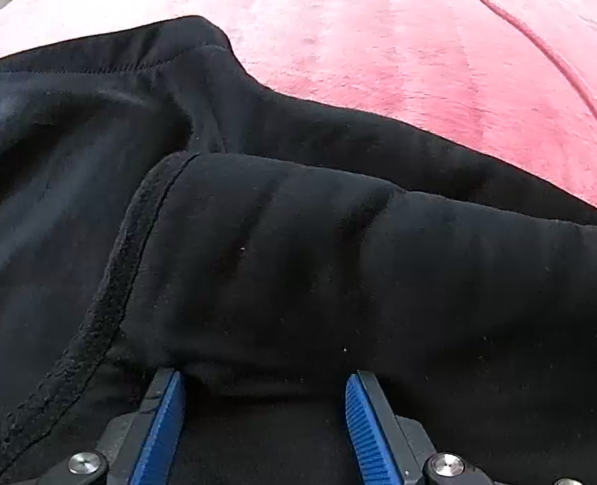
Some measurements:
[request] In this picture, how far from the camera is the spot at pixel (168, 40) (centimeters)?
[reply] I'd estimate 17.6 centimeters.
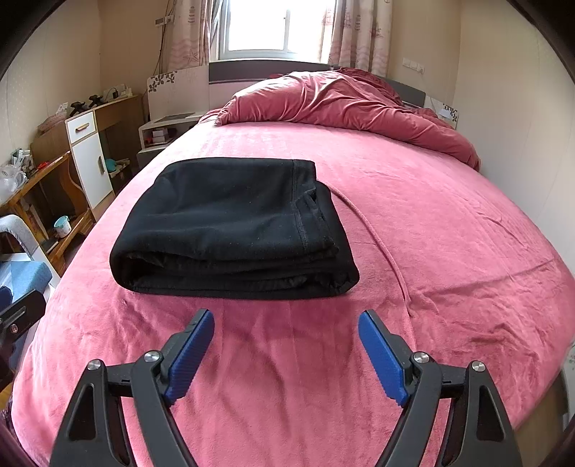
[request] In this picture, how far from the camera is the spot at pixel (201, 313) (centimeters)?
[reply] I'd estimate 10.8 centimeters.
